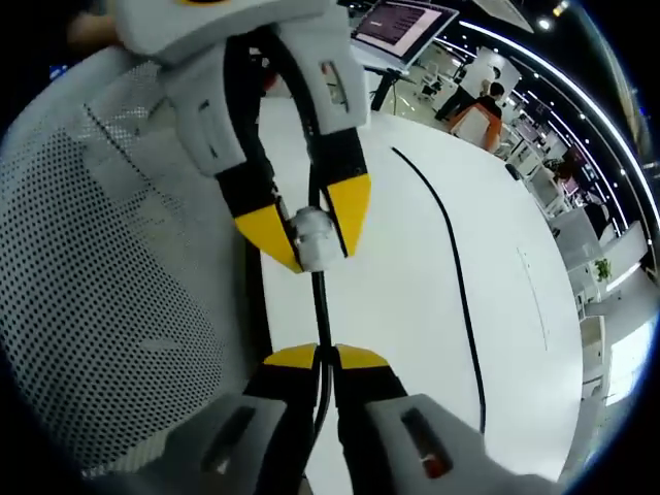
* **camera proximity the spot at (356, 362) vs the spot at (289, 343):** the spot at (356, 362)
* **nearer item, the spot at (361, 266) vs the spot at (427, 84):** the spot at (361, 266)
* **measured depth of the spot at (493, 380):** 214 mm
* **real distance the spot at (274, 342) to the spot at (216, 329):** 57 mm
